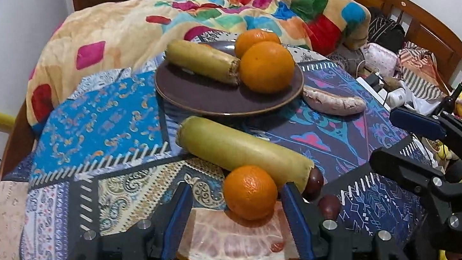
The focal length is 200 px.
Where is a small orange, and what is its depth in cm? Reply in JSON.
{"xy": [250, 192], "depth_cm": 11.2}
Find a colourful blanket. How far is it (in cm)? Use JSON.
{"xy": [103, 36], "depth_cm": 39.7}
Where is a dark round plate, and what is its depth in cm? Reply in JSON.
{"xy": [195, 92], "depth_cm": 22.5}
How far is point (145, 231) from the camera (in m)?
0.068
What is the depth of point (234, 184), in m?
0.116
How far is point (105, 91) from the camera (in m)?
0.223
